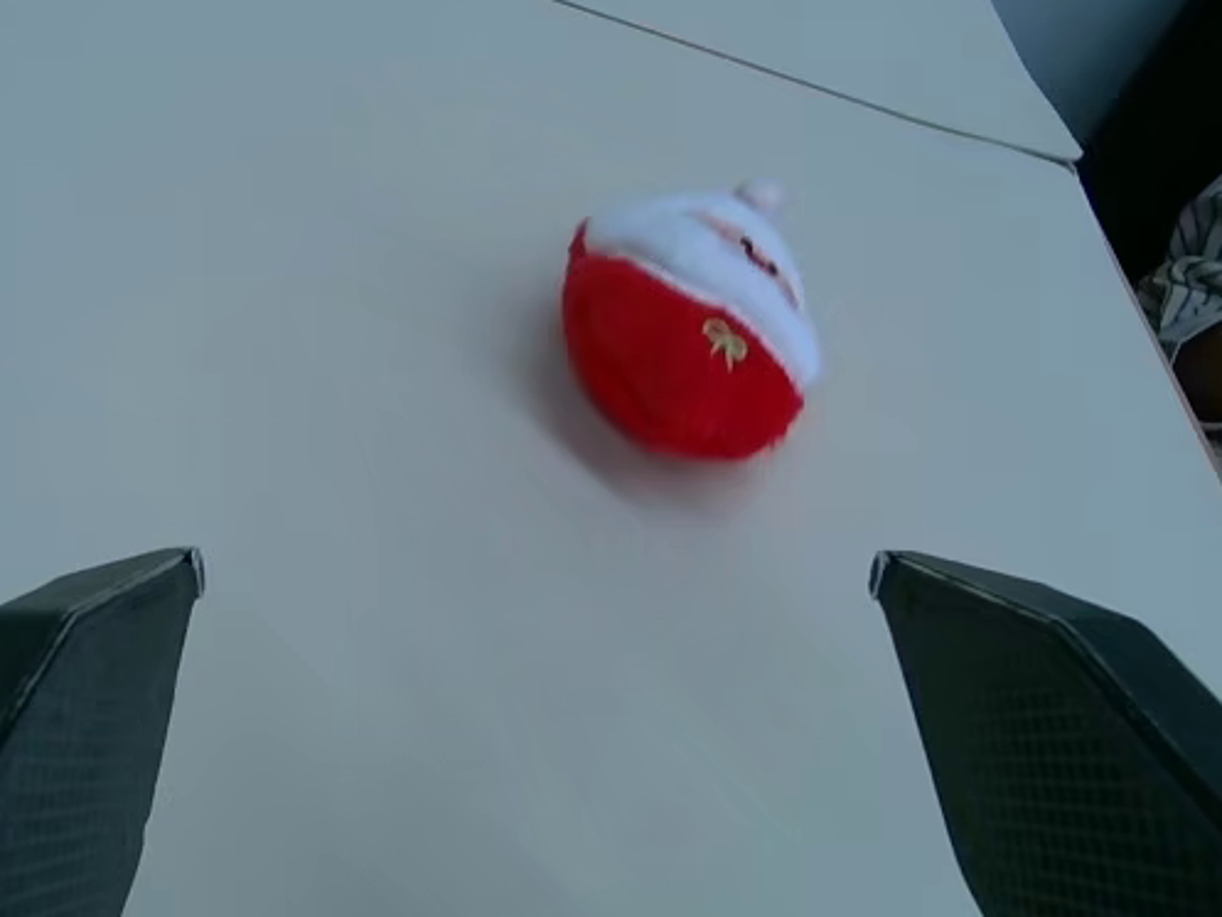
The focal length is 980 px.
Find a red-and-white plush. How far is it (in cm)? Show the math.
Location: (692, 338)
Endpoints: (572, 364), (804, 300)
Apparent size = sqrt((804 - 572)^2 + (364 - 300)^2) = 241 px
Actual size: about 5.3 cm
Depth = focal length * actual size / apparent size = 980 * 5.3 / 241 = 21.6 cm
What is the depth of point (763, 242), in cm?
21.6
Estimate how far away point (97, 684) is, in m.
0.07
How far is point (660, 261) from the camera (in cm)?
20.7
